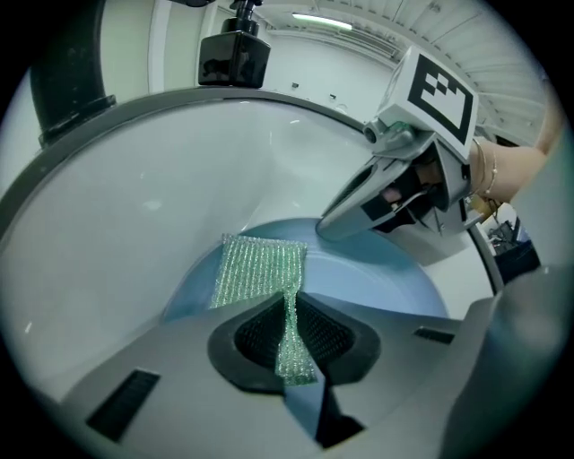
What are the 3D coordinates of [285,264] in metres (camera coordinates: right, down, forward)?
(-0.001, 0.036, 0.132)

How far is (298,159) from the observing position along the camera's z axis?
0.173m

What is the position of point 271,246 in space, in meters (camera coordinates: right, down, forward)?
(-0.016, 0.018, 0.138)

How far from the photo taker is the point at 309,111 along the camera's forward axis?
0.149 m

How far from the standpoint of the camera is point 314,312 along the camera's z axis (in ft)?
0.264

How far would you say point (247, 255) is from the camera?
0.134m

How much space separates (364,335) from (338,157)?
19.6cm

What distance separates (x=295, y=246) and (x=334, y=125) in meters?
0.170

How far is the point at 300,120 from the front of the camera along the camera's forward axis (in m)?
0.155

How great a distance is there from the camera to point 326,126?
6.16 inches

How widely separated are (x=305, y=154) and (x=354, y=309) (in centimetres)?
18.4

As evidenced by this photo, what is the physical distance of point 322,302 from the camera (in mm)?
88

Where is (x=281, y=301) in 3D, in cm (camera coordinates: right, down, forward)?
(-0.5, 5.8, 9.8)

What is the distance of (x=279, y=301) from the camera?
97 millimetres

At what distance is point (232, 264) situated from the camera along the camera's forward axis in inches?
5.11
